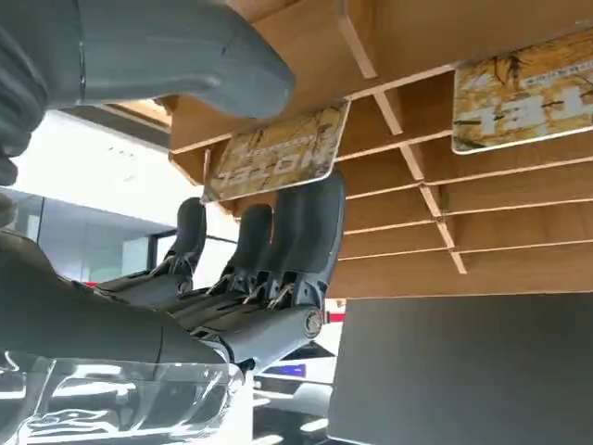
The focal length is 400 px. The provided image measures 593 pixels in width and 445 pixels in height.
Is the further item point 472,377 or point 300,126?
point 472,377

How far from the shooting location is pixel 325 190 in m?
0.15

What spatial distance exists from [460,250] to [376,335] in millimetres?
139

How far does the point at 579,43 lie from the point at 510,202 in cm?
8.1

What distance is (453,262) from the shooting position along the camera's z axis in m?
0.23

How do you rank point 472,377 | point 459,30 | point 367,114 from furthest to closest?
point 472,377 → point 367,114 → point 459,30

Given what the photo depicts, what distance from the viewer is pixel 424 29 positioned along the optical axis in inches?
5.05

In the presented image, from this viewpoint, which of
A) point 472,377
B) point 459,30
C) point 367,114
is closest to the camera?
point 459,30

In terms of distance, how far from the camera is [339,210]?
15.2 cm

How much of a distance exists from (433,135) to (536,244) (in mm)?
83

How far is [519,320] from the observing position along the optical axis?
0.890 feet

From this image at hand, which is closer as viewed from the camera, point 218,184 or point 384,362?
point 218,184

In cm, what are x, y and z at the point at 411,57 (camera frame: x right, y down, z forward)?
(3.7, -5.3, 12.9)

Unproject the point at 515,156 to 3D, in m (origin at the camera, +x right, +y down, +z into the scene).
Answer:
(0.085, -0.026, 0.156)

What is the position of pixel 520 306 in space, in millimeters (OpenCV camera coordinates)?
(153, 58, 276)

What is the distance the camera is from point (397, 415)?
0.28 meters

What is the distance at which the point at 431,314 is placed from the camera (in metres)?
0.30

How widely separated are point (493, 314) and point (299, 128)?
215 millimetres

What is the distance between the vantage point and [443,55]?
123mm

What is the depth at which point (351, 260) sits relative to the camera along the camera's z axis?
0.26 meters

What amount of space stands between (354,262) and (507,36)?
6.59 inches

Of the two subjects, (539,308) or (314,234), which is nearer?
(314,234)

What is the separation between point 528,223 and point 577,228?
0.063 ft
